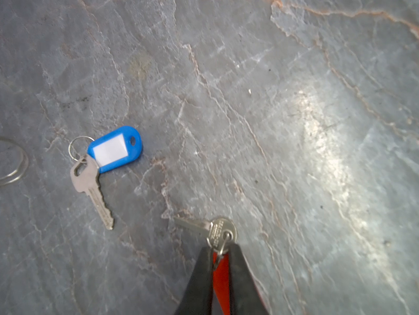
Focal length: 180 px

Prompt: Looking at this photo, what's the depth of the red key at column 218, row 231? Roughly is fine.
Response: 10 centimeters

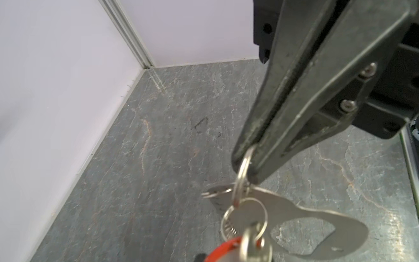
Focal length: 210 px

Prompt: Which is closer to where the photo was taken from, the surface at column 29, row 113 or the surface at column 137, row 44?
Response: The surface at column 29, row 113

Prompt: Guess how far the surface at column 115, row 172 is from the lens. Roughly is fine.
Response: 55 centimeters

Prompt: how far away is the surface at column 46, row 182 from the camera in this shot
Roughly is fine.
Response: 54 centimeters

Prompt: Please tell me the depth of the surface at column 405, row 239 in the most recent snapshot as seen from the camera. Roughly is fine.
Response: 27 centimeters

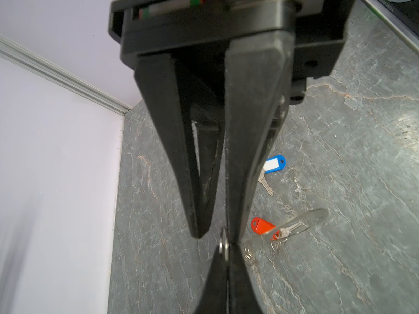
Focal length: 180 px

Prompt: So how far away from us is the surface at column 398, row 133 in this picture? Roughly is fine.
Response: 20 centimeters

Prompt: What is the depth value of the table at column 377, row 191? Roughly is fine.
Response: 20 centimeters

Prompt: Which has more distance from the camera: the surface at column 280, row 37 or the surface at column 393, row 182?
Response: The surface at column 393, row 182

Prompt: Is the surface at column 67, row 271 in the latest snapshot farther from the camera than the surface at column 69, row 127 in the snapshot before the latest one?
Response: No

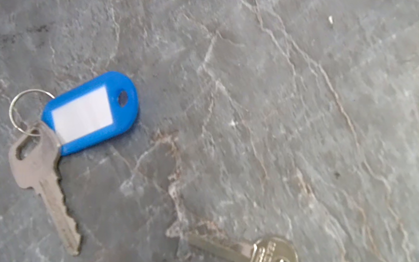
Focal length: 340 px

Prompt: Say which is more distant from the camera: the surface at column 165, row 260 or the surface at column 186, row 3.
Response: The surface at column 186, row 3

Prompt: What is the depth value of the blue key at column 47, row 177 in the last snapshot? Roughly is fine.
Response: 15 centimeters

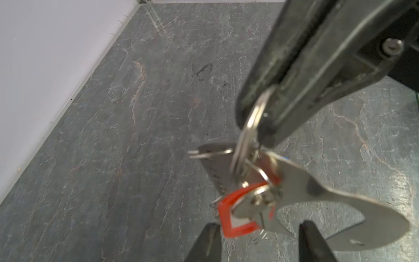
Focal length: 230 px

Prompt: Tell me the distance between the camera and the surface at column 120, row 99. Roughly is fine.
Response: 55 centimeters

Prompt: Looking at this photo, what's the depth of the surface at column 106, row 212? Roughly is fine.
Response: 44 centimeters

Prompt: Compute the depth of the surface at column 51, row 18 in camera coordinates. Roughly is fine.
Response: 57 centimeters

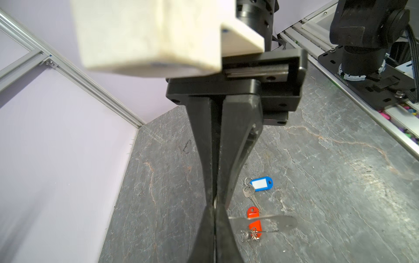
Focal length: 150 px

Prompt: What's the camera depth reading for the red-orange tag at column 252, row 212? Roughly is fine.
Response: 28 centimeters

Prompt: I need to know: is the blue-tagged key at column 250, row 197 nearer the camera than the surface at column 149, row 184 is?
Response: Yes

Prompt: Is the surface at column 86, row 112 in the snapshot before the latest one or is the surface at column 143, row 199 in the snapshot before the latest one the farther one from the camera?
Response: The surface at column 86, row 112 in the snapshot before the latest one

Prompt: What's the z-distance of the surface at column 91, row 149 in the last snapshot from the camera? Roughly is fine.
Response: 53 centimeters

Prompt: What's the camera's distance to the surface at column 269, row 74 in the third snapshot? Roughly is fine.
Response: 6 centimeters

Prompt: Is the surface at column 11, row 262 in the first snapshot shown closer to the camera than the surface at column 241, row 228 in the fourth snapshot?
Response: No

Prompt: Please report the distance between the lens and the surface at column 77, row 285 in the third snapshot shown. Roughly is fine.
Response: 46 centimeters

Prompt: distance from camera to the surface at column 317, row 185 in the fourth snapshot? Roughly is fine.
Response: 11 centimeters

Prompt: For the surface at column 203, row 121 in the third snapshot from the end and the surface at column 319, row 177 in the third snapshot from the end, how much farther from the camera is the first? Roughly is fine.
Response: 2 centimeters

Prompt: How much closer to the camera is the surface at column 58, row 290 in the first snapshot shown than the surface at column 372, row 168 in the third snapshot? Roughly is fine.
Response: 8 centimeters

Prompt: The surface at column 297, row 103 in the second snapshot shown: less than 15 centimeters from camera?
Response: Yes

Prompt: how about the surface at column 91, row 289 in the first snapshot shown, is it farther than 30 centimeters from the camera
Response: No

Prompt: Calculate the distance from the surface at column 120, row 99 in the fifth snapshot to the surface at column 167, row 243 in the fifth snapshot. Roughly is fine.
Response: 31 centimeters

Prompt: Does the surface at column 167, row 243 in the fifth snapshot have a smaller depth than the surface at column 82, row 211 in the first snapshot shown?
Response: No

